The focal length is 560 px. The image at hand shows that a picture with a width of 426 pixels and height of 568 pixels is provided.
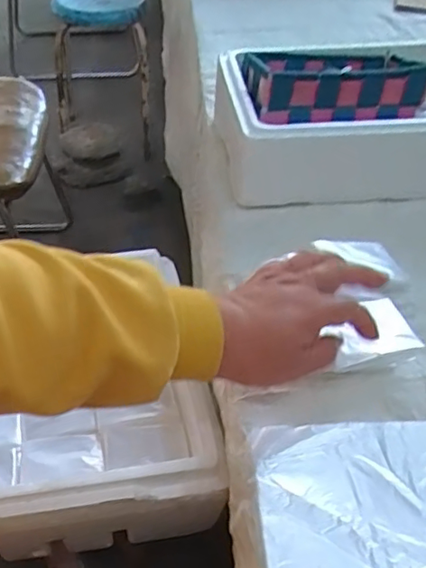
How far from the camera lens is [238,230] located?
66.5cm

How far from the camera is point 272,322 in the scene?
0.407 m

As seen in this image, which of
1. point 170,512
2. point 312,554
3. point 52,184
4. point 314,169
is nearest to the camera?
point 312,554

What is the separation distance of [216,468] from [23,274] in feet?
0.890

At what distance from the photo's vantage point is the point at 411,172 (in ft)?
2.131

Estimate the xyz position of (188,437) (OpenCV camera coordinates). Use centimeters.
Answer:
(-2.5, 15.9, 56.1)

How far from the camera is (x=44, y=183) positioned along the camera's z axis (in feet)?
5.791

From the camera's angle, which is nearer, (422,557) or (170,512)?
(422,557)

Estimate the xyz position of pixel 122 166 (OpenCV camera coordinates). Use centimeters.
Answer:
(-27.1, -32.5, 170.6)

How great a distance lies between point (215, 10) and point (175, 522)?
87.4cm

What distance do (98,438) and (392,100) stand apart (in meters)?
0.476

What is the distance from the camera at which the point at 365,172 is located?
0.640 meters

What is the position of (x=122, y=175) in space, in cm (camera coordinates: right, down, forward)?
(-26.7, -29.6, 168.0)

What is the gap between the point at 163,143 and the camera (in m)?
1.788

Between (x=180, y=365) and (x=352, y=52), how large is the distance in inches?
19.80

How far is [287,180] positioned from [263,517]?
37.1 cm

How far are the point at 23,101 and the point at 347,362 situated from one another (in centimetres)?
98.6

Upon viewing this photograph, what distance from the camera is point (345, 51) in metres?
0.742

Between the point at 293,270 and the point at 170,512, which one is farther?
the point at 170,512

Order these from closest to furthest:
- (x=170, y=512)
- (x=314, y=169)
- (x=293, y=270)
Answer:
1. (x=293, y=270)
2. (x=170, y=512)
3. (x=314, y=169)

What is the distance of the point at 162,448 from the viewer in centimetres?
55.3

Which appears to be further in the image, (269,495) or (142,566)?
(142,566)

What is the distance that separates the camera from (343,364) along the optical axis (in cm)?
46.2
